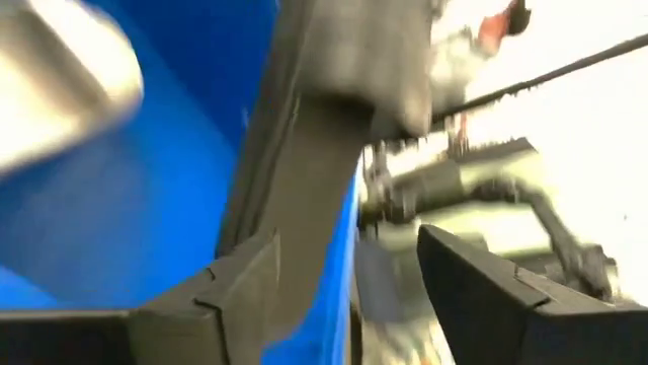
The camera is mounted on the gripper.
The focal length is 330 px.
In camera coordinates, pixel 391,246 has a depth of 218.0cm.
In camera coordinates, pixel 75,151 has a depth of 33.9cm.
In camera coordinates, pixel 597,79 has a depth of 323.0cm.
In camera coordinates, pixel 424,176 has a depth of 258.6cm.
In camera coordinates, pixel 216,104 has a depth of 52.3cm.
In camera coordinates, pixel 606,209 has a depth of 317.5cm.
